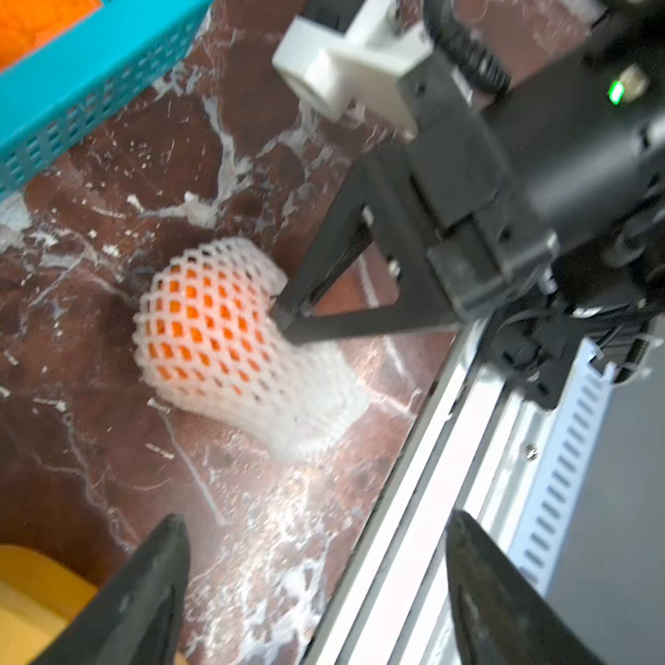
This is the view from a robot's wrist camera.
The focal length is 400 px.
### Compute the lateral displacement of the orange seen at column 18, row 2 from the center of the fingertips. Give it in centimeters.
The lateral offset of the orange seen at column 18, row 2 from the gripper fingertips is 12cm left.

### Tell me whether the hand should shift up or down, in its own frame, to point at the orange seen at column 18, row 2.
In the tool frame, the vertical direction toward the orange seen at column 18, row 2 is up.

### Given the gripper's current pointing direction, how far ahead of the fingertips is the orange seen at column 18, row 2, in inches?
Along the gripper's pointing direction, the orange seen at column 18, row 2 lies ahead of the fingertips by 5in.

